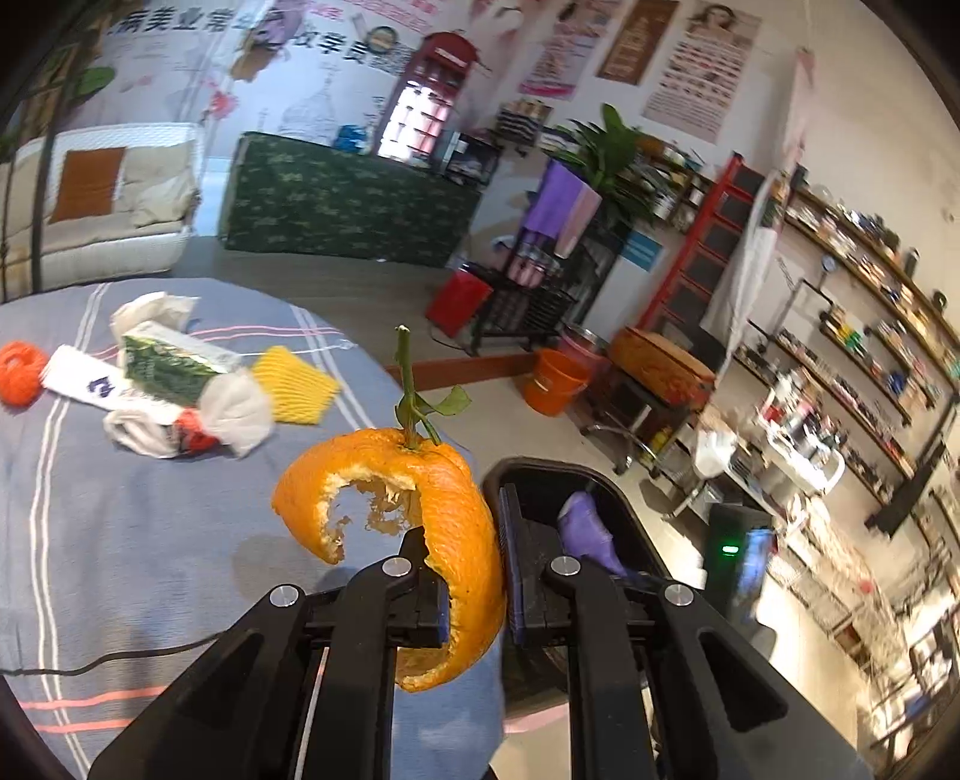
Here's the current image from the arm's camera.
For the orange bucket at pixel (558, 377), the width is 24 cm.
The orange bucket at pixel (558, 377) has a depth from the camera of 174 cm.
